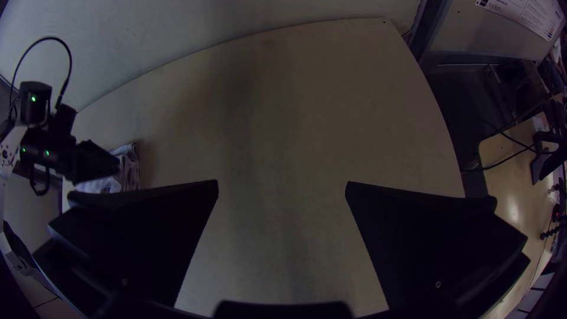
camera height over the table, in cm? 31.0
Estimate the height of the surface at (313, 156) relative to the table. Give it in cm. 0.0
